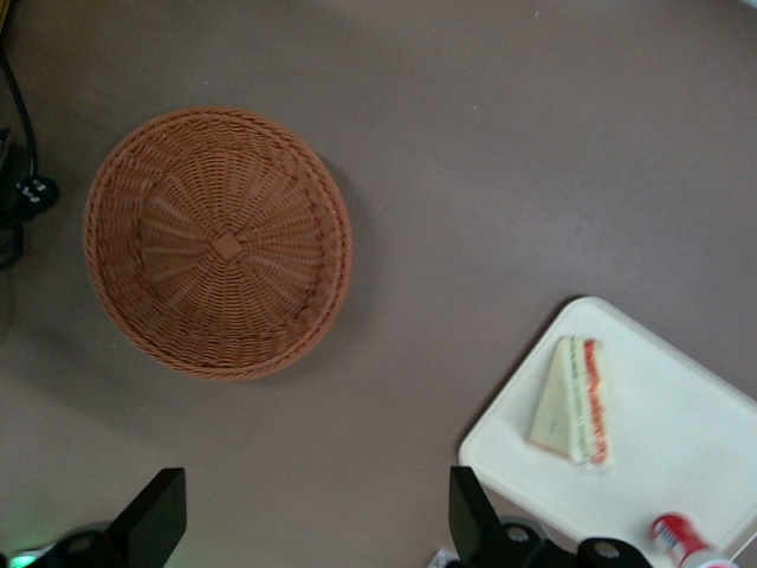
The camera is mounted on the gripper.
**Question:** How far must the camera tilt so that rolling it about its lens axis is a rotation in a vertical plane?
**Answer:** 80 deg.

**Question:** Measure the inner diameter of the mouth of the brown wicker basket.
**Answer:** 10.7 in.

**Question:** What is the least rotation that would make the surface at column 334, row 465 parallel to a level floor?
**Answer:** 0 deg.

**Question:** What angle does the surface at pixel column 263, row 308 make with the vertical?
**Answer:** 89 deg.

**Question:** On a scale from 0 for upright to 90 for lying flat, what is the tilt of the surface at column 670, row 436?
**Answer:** 89 deg.

